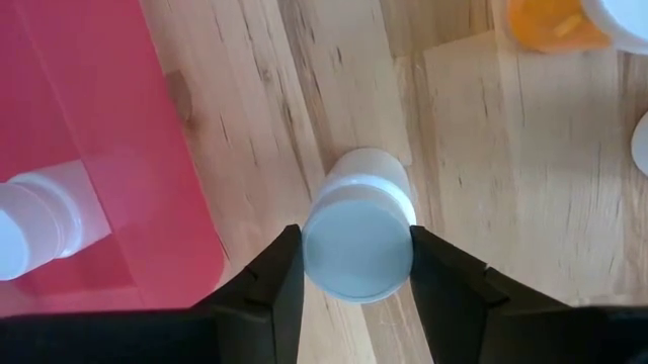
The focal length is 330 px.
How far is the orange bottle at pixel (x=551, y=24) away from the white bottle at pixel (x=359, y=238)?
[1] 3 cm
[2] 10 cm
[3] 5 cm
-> 2
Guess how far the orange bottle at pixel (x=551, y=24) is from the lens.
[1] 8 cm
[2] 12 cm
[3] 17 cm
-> 2
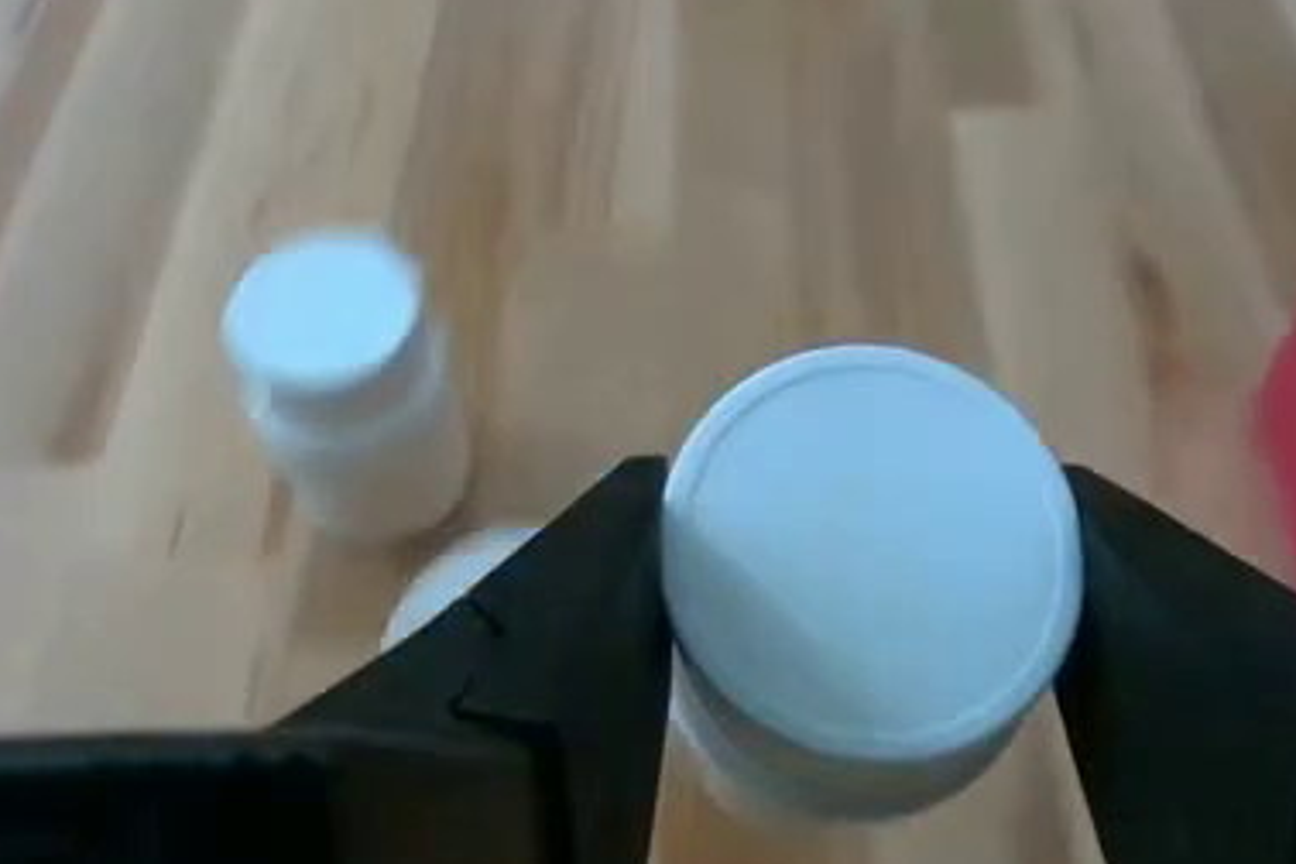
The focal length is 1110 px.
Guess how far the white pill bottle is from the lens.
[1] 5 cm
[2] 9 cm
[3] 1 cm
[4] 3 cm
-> 2
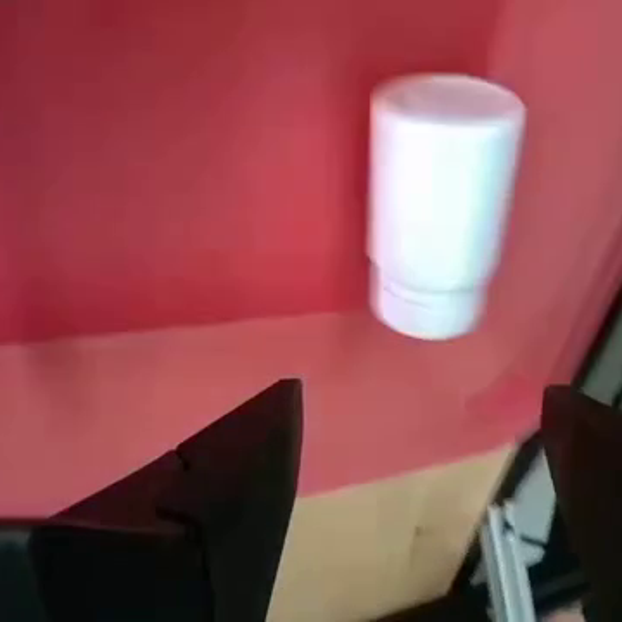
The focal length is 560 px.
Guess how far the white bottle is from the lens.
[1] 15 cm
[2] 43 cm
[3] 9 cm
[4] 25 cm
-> 1
